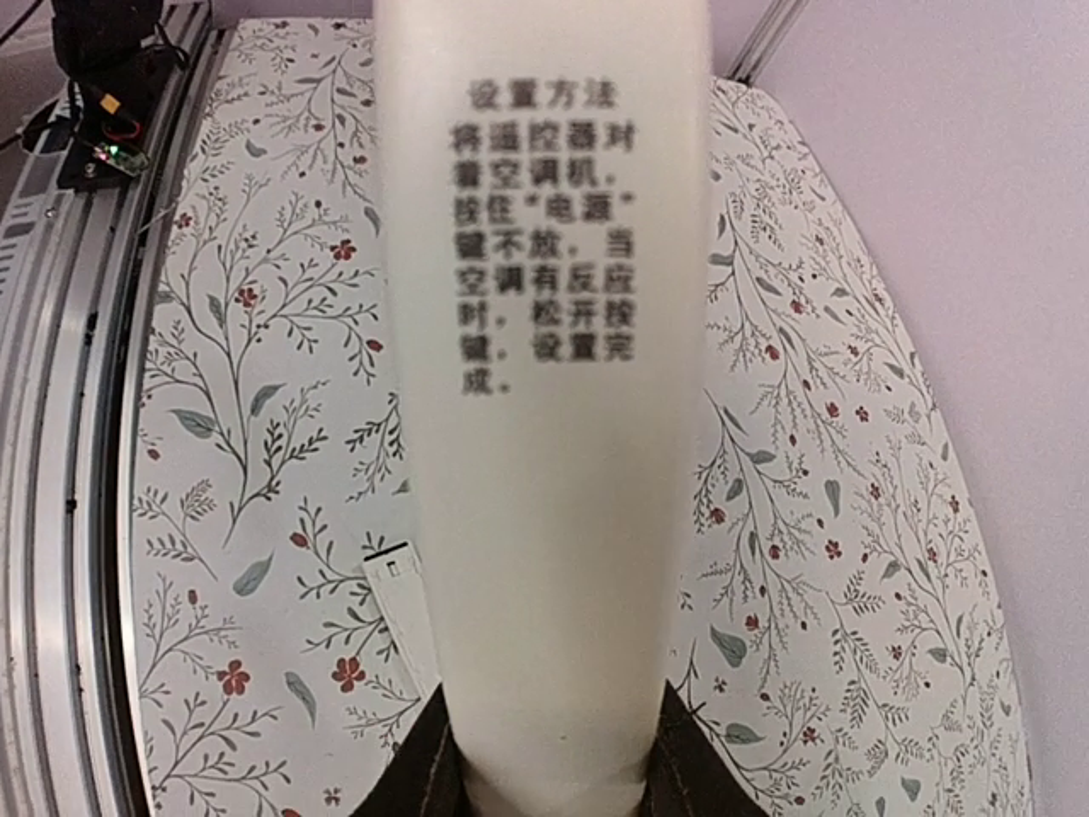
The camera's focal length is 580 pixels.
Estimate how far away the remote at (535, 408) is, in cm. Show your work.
Physical span ≈ 2.6 cm
Edge pixels: (404, 408), (693, 408)
Span in pixels = 693 - 404 = 289 px
Depth = focal length × physical span / span in pixels = 580 × 2.6 / 289 = 5.2 cm
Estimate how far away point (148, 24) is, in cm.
30.0
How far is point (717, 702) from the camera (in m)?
0.323
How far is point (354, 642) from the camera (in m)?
0.280
